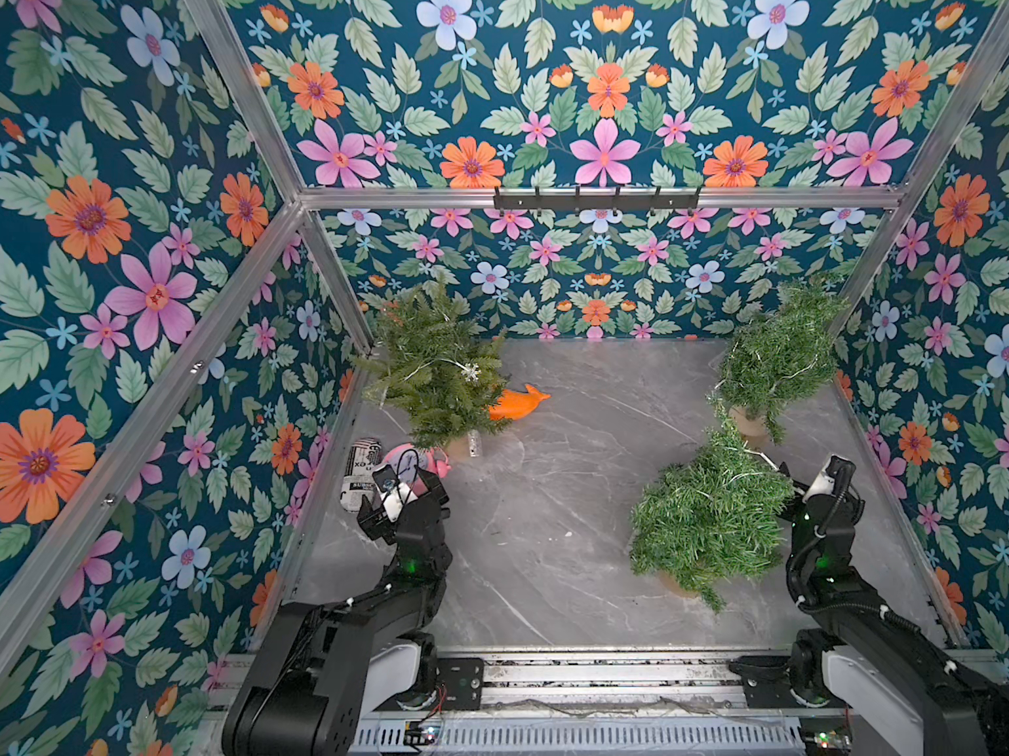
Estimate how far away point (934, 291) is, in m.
0.90
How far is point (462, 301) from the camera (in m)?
1.17
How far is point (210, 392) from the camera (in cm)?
75.9
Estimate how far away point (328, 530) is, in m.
0.92
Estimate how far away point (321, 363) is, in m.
1.08
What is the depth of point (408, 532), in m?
0.66
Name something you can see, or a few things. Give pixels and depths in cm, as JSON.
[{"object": "black hook rail", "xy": [501, 202], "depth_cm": 93.3}, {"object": "orange plush toy", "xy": [513, 404], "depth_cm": 106.0}]
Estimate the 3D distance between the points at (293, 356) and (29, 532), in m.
0.52
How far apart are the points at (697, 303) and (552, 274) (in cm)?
36.1
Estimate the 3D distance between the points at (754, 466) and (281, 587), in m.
0.88
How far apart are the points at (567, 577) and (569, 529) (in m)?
0.09
